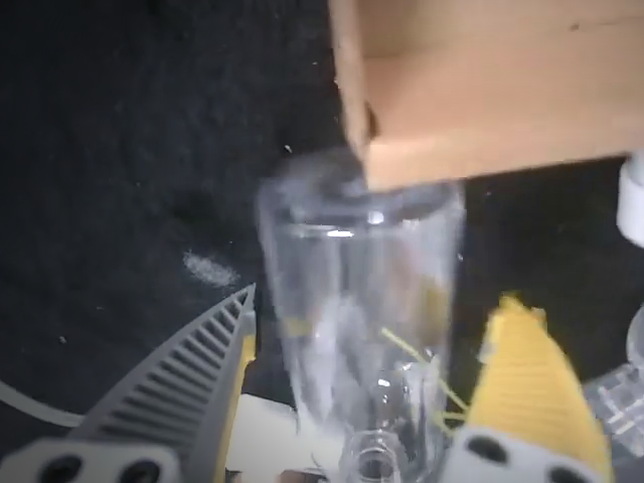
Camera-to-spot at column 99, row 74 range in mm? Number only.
109
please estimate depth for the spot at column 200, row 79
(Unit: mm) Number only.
110
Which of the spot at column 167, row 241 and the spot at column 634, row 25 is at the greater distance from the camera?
spot at column 167, row 241
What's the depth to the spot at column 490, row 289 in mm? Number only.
141
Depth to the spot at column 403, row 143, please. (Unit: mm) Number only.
63
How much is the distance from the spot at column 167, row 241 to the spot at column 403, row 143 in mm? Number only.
87
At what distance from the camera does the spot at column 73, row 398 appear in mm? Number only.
159
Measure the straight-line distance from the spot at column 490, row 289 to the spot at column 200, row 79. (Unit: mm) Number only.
102
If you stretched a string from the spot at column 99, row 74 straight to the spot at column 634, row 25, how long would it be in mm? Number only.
121
